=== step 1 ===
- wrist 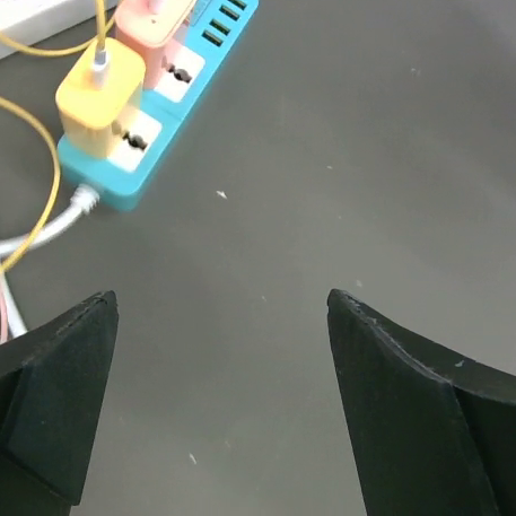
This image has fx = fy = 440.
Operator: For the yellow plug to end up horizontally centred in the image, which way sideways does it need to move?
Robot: Right.
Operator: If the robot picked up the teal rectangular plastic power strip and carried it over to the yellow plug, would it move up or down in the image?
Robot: Down.
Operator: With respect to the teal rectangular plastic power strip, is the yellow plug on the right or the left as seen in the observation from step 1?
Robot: Left.
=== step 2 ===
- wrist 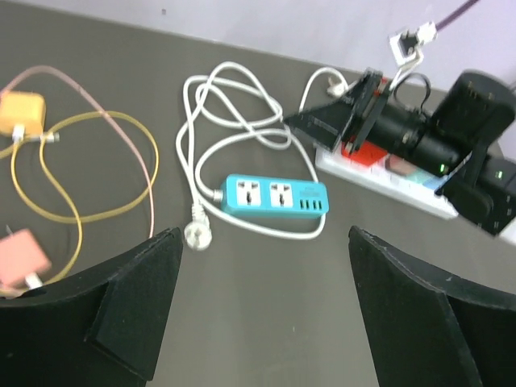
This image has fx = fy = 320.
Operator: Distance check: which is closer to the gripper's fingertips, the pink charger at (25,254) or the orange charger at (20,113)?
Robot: The pink charger.
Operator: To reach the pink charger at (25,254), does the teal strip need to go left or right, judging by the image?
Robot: Left.
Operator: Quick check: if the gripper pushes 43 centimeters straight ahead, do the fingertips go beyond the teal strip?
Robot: Yes.
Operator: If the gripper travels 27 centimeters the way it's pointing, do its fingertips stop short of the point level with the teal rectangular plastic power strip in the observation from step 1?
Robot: No.
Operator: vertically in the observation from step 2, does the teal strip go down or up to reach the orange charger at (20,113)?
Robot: Up.
